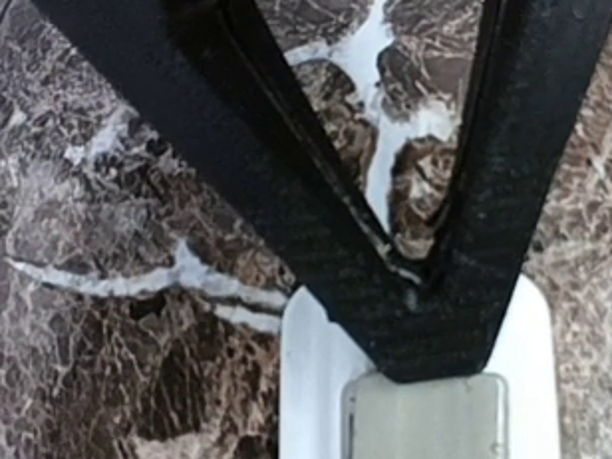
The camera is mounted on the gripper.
Prompt: Check: point (157, 428) nearer than 8cm to camera? Answer yes or no.
Response: No

Prompt: Range to point (380, 450)? Report lengths in cm.
Response: 10

Prompt: the depth at point (78, 354)? Report lengths in cm.
Response: 14

Prompt: Estimate the camera's range to point (4, 84). Report lengths in cm.
Response: 18

Prompt: how much further back is point (112, 157) compared to point (477, 203)
Report lengths in cm.
Response: 9

Prompt: How far back from the lens is point (328, 112)? Report lengths in cm.
Response: 16

